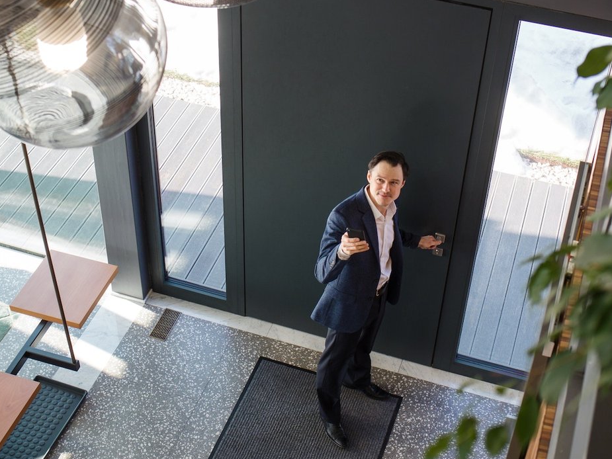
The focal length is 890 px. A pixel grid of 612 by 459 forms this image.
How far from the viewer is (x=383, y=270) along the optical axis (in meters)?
4.27

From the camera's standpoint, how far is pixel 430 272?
4.60 meters

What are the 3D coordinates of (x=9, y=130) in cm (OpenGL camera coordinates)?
(-42, 14, -127)

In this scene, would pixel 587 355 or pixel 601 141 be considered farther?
pixel 601 141

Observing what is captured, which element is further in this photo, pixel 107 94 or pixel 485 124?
pixel 485 124

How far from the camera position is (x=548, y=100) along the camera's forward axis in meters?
3.98

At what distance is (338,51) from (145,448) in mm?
2205

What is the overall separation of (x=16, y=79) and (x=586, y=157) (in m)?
3.30

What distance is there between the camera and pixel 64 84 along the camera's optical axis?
1.20 m

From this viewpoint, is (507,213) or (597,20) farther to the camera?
(507,213)

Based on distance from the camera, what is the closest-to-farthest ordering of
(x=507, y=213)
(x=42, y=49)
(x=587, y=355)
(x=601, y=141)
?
(x=587, y=355), (x=42, y=49), (x=601, y=141), (x=507, y=213)

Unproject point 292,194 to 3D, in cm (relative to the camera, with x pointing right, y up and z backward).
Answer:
(-7, 18, -463)

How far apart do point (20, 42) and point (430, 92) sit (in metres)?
3.03

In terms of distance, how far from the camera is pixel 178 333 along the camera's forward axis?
513cm

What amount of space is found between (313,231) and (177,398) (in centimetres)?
116

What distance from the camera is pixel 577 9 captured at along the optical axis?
3.58 m

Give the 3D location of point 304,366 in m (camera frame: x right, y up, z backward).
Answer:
(-0.01, -0.77, -5.00)

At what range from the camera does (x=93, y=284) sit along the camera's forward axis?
180 inches

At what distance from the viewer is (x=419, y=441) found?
15.1ft

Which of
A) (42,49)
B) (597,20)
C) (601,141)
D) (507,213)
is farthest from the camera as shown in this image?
(507,213)

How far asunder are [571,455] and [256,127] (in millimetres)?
3482

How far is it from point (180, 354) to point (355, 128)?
168 cm

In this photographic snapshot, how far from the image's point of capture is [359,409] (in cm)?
478
